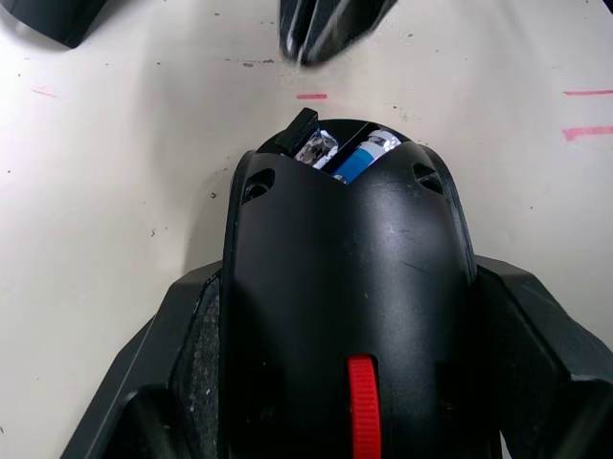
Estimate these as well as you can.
Between the surface at 182,187 and the battery located at 365,159, the more distant from the lens is the surface at 182,187.
In this image, the depth of the surface at 355,242 is roughly 8.2 cm.
The segment joining the battery located at 365,159 and the surface at 213,360 has a length of 5.9 cm.
Measured from the camera, the surface at 153,238 is 12.5 cm away.
The surface at 351,428 and the surface at 153,238 are 9.0 cm apart.
The distance between the camera and the surface at 213,360 comes out to 7.2 cm.
The estimated depth of the surface at 438,320 from the camera is 7.7 cm.
